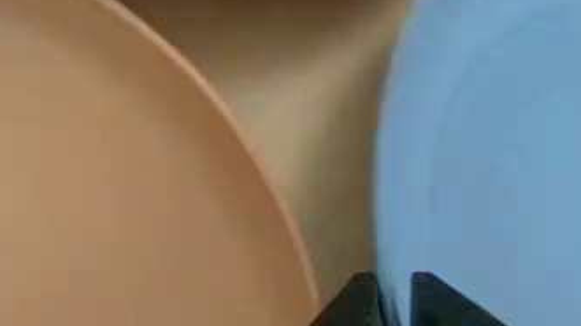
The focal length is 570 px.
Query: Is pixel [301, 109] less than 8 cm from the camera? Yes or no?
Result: no
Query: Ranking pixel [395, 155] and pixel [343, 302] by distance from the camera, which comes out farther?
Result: Pixel [395, 155] is farther.
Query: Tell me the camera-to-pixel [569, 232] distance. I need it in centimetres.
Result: 13.8 cm or so.
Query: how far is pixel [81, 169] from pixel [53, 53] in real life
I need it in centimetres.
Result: I'd say 2.7 cm.
